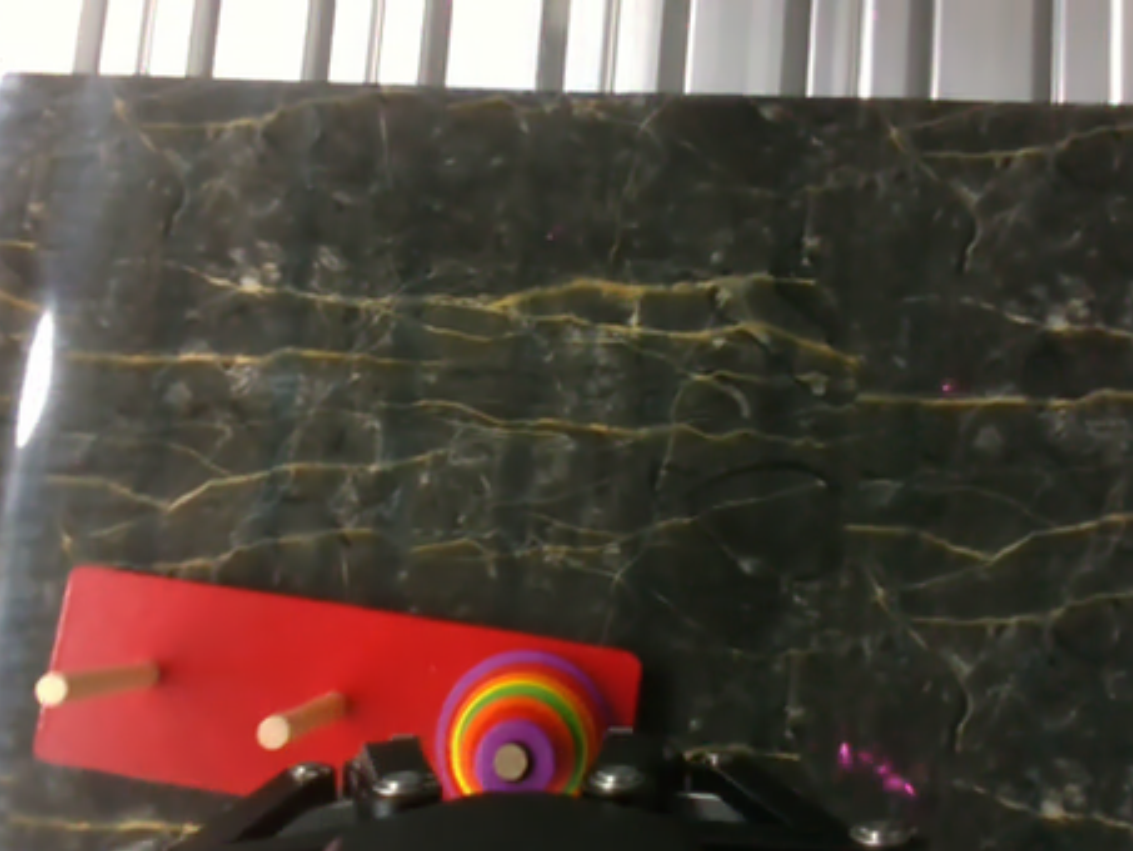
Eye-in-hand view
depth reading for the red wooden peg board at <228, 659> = 35.0 cm
